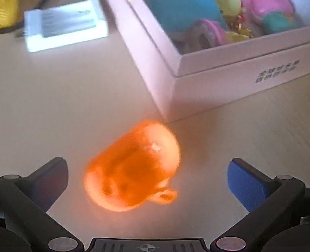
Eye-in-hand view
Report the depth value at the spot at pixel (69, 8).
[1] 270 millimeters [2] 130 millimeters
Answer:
[1] 270 millimeters
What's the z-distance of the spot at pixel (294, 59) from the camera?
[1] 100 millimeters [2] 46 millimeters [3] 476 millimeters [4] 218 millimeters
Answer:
[4] 218 millimeters
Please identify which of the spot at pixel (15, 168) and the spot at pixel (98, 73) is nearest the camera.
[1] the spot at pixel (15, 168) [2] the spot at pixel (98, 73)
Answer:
[1] the spot at pixel (15, 168)
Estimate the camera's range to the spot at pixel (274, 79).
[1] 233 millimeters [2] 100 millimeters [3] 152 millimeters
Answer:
[1] 233 millimeters
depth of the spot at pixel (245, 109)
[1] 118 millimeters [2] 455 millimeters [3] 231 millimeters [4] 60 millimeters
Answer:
[3] 231 millimeters
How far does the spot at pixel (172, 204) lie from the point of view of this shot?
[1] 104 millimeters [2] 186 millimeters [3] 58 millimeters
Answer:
[2] 186 millimeters
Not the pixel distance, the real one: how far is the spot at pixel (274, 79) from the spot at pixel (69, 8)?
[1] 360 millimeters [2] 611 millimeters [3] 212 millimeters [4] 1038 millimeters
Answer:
[3] 212 millimeters
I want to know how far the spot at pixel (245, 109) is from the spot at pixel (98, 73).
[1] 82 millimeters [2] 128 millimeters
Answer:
[2] 128 millimeters
